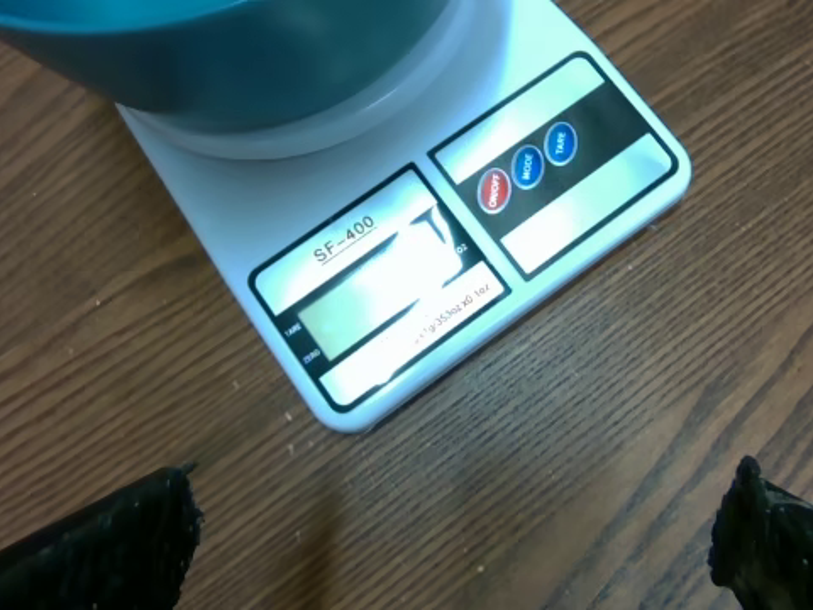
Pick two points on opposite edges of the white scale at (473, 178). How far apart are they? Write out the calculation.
Physical span ≈ 15.1 cm
Opposite edges: (227, 281), (584, 35)
Apparent span = √((584 - 227)² + (281 - 35)²) = 434 px
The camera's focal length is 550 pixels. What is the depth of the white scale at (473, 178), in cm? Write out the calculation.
Distance = focal length · physical span / apparent span = 550 · 15.1 / 434 = 19.1 cm
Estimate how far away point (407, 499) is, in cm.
17.7
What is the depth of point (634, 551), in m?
0.168
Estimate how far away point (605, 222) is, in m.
0.183
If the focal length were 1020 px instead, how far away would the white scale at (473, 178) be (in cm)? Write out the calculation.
Distance = focal length · physical span / apparent span = 1020 · 15.1 / 434 = 35.5 cm
